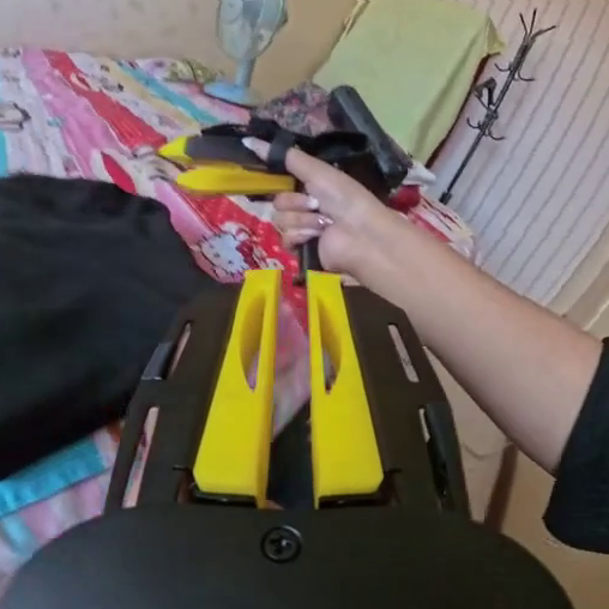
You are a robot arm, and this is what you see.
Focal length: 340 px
Question: Compared with the surface at (577, 281), is the surface at (32, 116) farther from the camera?
Answer: No

Question: How far does the surface at (392, 13) lie from the point of view of this shot? Answer in a sentence.
Answer: The surface at (392, 13) has a depth from the camera of 1.72 metres.

Question: Please report the distance between the lens and the surface at (532, 194). Answer in a sentence.
Answer: In camera coordinates, the surface at (532, 194) has a depth of 1.96 metres.

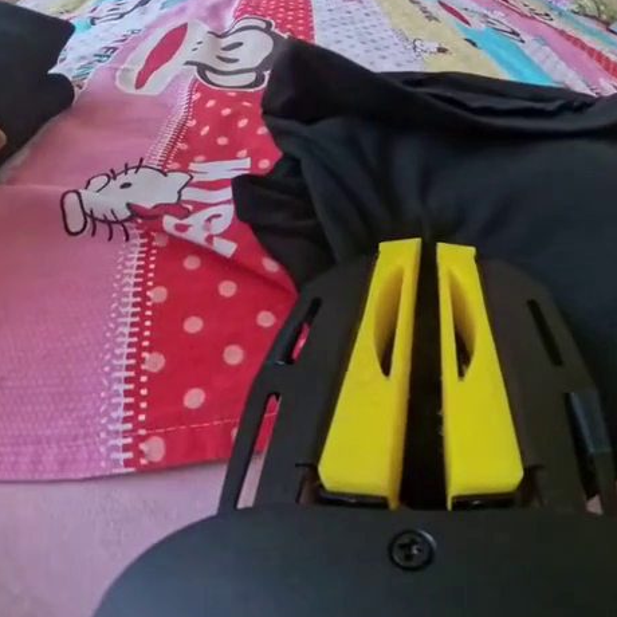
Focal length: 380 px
Question: Compared with the surface at (517, 335), is the surface at (424, 31) farther from the camera?
Answer: Yes

Question: How far does the surface at (255, 329) lie from the point of view of this shot? Answer in a sentence.
Answer: The surface at (255, 329) has a depth from the camera of 0.14 metres.

Question: Please report the distance between the lens and the surface at (184, 331). Answer in a sentence.
Answer: In camera coordinates, the surface at (184, 331) has a depth of 0.14 metres.

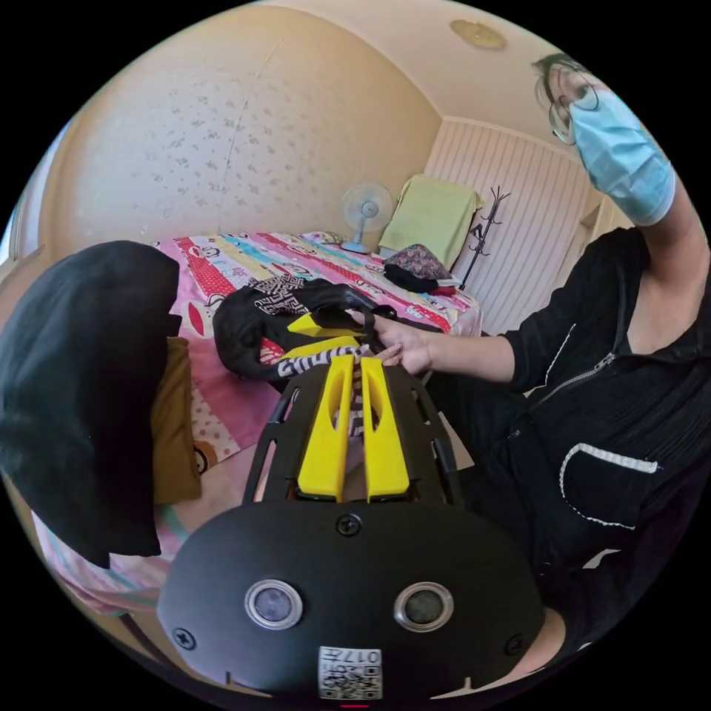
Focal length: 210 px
Question: Compared with the surface at (510, 429), is the surface at (516, 295) farther from the camera?
Answer: Yes

Question: How far does the surface at (383, 436) lie from the point of view of this shot? Answer in a sentence.
Answer: The surface at (383, 436) has a depth from the camera of 0.08 metres.

Question: Please report the distance between the lens and the surface at (295, 232). Answer in a sentence.
Answer: In camera coordinates, the surface at (295, 232) has a depth of 1.64 metres.

